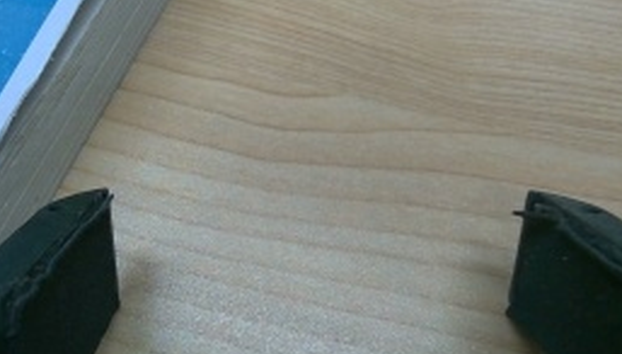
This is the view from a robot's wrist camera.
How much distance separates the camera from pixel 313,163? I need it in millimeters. Its depth is about 118 millimeters.
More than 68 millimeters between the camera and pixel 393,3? yes
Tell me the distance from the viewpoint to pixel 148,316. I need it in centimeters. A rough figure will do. That's 10 centimeters.
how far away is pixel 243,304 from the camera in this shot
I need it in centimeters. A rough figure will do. 10 centimeters.
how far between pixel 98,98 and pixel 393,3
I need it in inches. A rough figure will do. Roughly 3 inches in a straight line.
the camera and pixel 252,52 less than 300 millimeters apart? yes
